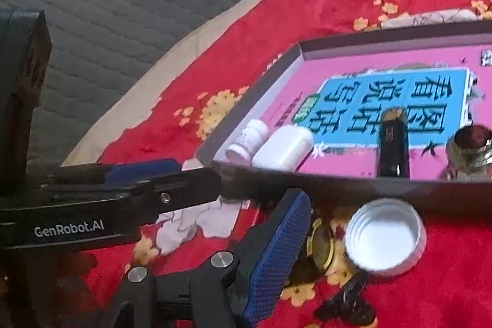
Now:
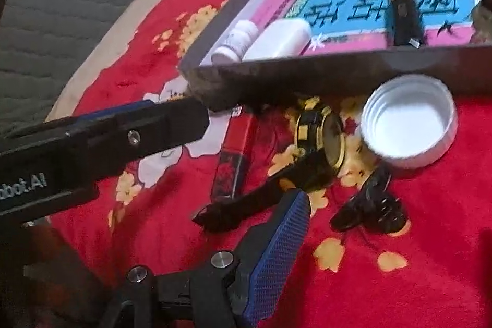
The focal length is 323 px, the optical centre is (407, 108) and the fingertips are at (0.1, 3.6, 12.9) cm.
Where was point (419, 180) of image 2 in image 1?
[389, 287]
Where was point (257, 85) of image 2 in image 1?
[264, 184]
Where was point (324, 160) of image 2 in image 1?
[312, 263]
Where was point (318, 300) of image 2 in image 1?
out of view
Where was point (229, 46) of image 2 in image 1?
[241, 144]
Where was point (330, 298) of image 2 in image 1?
out of view
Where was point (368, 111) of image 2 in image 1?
[352, 227]
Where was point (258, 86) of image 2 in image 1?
[265, 185]
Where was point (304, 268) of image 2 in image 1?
out of view
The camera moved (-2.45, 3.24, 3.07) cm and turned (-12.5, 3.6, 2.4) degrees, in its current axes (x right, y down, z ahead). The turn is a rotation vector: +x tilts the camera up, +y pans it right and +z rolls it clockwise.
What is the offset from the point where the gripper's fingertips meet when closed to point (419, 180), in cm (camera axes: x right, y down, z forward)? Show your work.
Match in image 1: (389, 287)
Lens distortion: significant, but it mostly cancels in the depth
Without the rotation = (389, 287) rotated by (12.5, -3.6, -2.4) degrees = (376, 205)
Shift in x = 376 − 419 = -43 px
Pixels from centre = 376 − 407 = -31 px
Depth = (focal length × move right − pixels from centre × move ahead) / shift = (323 × (-2.45) − (-31) × 3.07) / (-43) = (-791.35 − (-95.17)) / (-43) = -696.18 / (-43) = 16.2 cm
Right of the camera = (x − centre x) × depth / focal length = (419 − 407) × 16.2 / 323 = 0.6 cm
Down from the camera = (y − centre y) × depth / focal length = (180 − 108) × 16.2 / 323 = 3.6 cm
From the fingertips = (right, down, depth) − fingertips = (0.6, 3.6, 16.2) − (0.1, 3.6, 12.9) = (0.5, 0.0, 3.3) cm
Between the fingers? no
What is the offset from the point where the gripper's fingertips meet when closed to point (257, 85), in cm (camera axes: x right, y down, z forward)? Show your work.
Match in image 1: (264, 184)
Lens distortion: too large to triangulate
Depth by eye ≈ 21.1 cm
Right of the camera ≈ -10.6 cm
Down from the camera ≈ -1.6 cm
From the fingertips = (right, down, depth) − fingertips = (-10.6, -1.6, 21.1) − (0.1, 3.6, 12.9) = (-10.7, -5.2, 8.2) cm
Between the fingers? no
